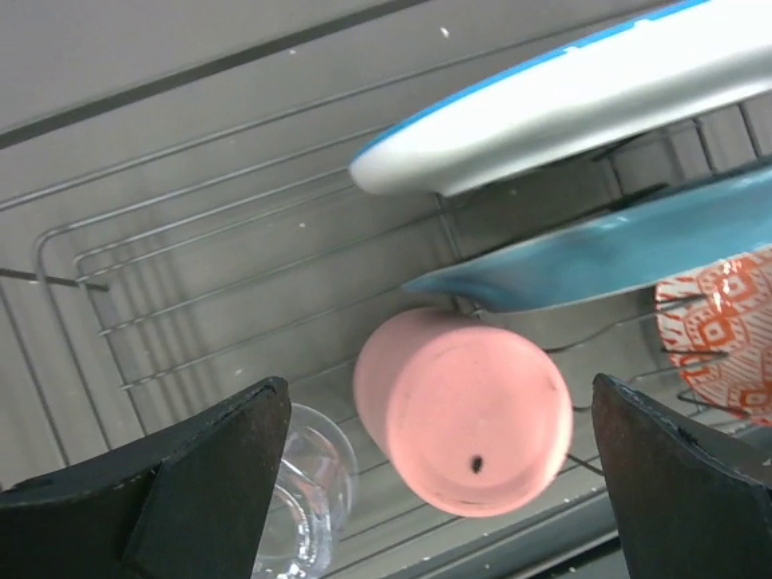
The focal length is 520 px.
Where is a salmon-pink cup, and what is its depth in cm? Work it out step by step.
Position in the image: (464, 404)
Opposite edges: (392, 461), (540, 349)
Apparent size = √((540 − 392)² + (461 − 349)²) = 186 px
Physical size ≈ 5.8 cm
Depth = focal length × physical size ÷ apparent size = 520 × 5.8 ÷ 186 = 16.2 cm
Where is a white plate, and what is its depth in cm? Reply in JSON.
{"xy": [693, 56], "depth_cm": 12.3}
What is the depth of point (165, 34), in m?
0.30
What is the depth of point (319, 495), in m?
0.20
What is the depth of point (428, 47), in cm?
31.9
